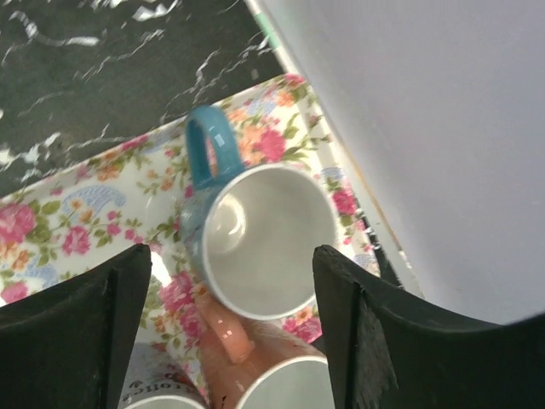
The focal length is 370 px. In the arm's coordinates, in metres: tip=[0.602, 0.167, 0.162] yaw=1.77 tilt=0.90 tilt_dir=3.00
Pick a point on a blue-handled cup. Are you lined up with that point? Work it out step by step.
Blue-handled cup: at (262, 243)
Going straight down, the gripper lands at: (165, 226)
Gap right in the picture: about 0.060 m
Gap up in the picture: about -0.011 m
Picture right, in the arm's axes = (cos(yaw), sin(yaw)) = (cos(1.77), sin(1.77)) = (-0.198, 0.980)
Picture up, in the arm's axes = (-sin(yaw), cos(yaw)) = (-0.980, -0.198)
Move = gap right * picture right + gap up * picture up = 0.060 * (-0.198, 0.980) + (-0.011) * (-0.980, -0.198) = (-0.001, 0.061) m
New position = tip + move = (0.602, 0.167) + (-0.001, 0.061) = (0.601, 0.228) m
Distance to move = sqrt((-0.001)^2 + 0.061^2) = 0.061 m
Lined up (within 0.02 m)? 0.061 >= 0.02, so no
